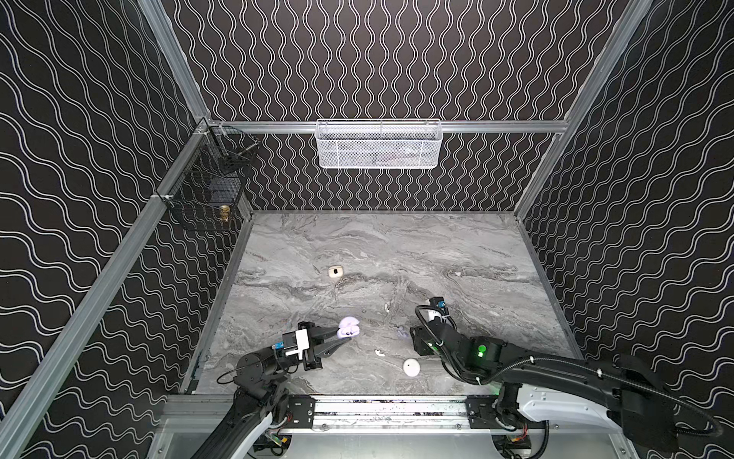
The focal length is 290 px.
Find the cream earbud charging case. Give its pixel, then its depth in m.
(334, 272), 1.017 m
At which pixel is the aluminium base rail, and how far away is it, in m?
(479, 421), 0.741 m
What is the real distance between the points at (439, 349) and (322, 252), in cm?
61.8
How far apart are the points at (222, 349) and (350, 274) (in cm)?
46.5
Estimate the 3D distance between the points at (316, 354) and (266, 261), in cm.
58.2
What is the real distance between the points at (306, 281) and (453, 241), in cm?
58.9
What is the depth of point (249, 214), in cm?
125.2
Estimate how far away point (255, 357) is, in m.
0.56
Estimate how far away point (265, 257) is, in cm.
107.9
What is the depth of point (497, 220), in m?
1.21
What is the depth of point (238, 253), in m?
1.13
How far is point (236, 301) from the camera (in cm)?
97.2
